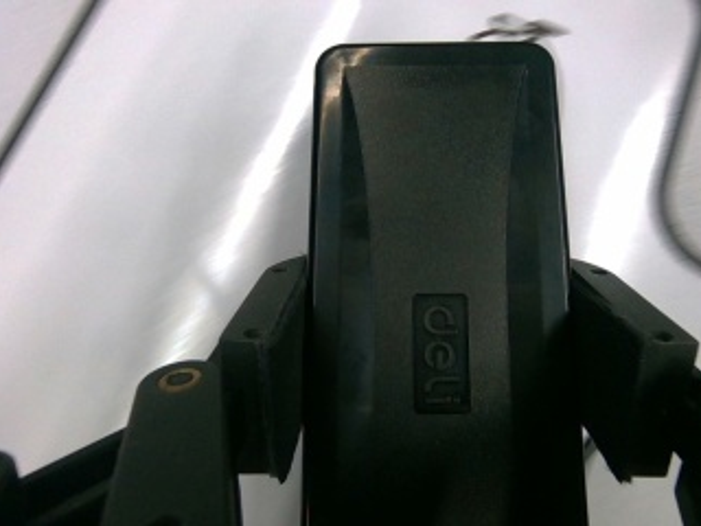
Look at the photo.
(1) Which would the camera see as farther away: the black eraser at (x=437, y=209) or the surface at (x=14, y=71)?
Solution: The surface at (x=14, y=71).
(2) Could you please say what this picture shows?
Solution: The picture shows a black, rounded rectangular object marked "deli" between the two dark jaws of a gripper, above a shiny pale surface.
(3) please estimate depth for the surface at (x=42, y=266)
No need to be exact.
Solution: 13 centimeters.
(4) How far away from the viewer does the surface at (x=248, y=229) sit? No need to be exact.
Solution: 13 centimeters.
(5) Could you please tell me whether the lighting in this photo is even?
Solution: No, the lighting is uneven, with bright streaks of glare on the pale surface while the dark objects look dim.
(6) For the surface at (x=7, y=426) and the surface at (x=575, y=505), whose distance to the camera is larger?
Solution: The surface at (x=7, y=426).
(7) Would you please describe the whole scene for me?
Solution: A black rectangular object with rounded corners and a raised "deli" logo sits in the middle, with a dark gripper jaw on either side of it. Behind it is a pale, glossy surface with bright reflections. Dark lines run near the left and right edges, and a small blurry item is visible at the top.
